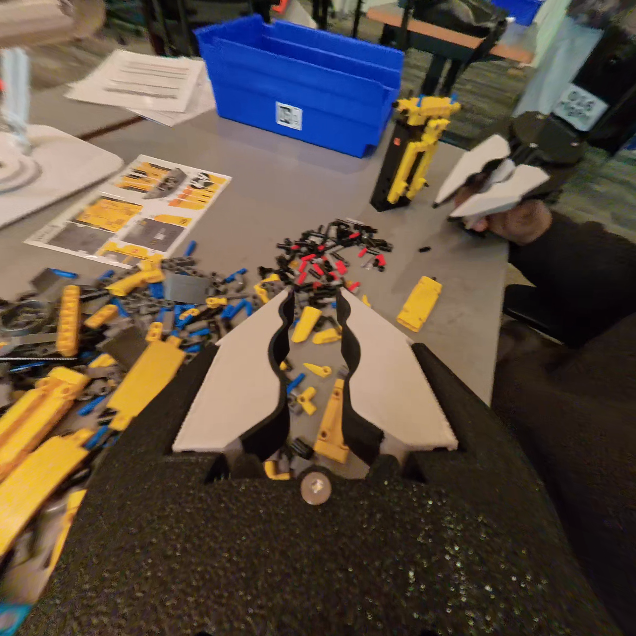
The surface at column 625, row 537 — depth (cm)?
=> about 15.3cm
The surface at column 168, row 344 — depth (cm)?
=> about 20.4cm
The surface at column 625, row 439 — depth (cm)?
=> about 17.6cm
The surface at column 140, row 210 — depth (cm)?
=> about 30.7cm
The surface at column 539, row 73 — depth (cm)?
=> about 161.0cm
The surface at column 435, row 163 — depth (cm)?
=> about 47.4cm
